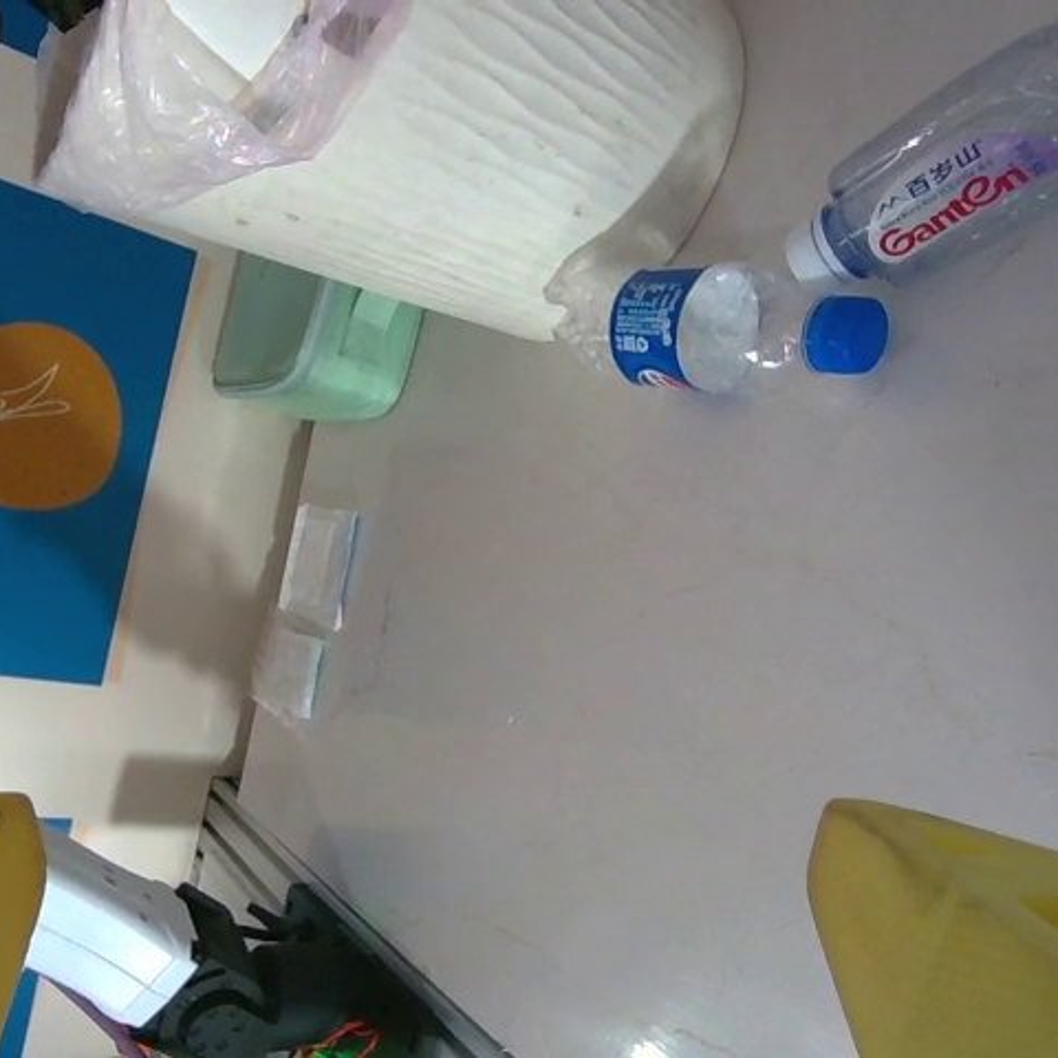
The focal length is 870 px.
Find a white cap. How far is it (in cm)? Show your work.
Pixel: (812, 263)
Opposite edges: (797, 228), (833, 292)
Apparent size = √((833 - 797)² + (292 - 228)²) = 73 px
True size ≈ 3.0 cm
Distance from the camera = focal length · true size / apparent size = 870 · 3.0 / 73 = 35.8 cm
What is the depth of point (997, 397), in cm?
31.1
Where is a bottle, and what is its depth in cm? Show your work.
Pixel: (1008, 142)
Opposite edges: (932, 96), (1017, 230)
Apparent size = √((1017 - 932)² + (230 - 96)²) = 159 px
True size ≈ 5.6 cm
Distance from the camera = focal length · true size / apparent size = 870 · 5.6 / 159 = 30.6 cm
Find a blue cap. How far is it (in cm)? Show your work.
Pixel: (847, 329)
Opposite edges: (803, 335), (887, 335)
Apparent size = 887 - 803 = 84 px
True size ≈ 3.2 cm
Distance from the camera = focal length · true size / apparent size = 870 · 3.2 / 84 = 33.1 cm
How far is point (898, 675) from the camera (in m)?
0.321
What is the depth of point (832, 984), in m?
0.319
